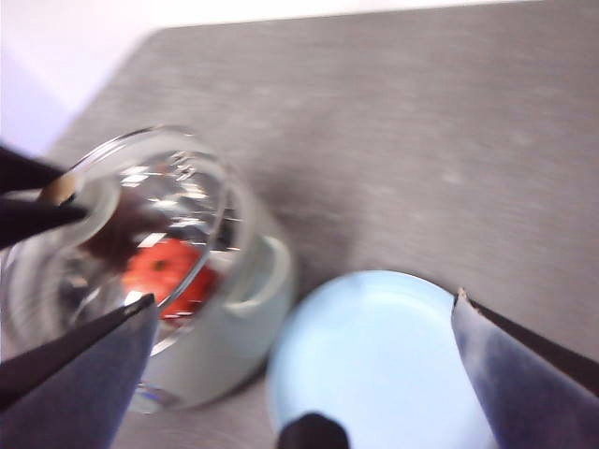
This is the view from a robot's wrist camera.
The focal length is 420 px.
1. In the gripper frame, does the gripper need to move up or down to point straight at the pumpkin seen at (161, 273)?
down
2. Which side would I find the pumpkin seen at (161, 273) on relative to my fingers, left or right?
left
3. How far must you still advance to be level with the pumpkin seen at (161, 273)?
~9.8 in
